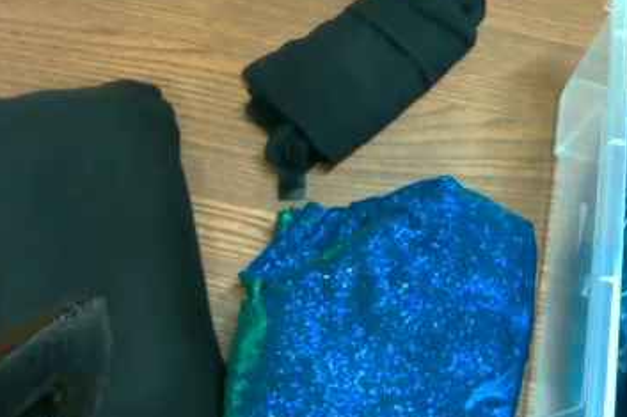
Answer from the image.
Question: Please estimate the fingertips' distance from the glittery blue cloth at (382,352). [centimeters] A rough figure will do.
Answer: 23 cm

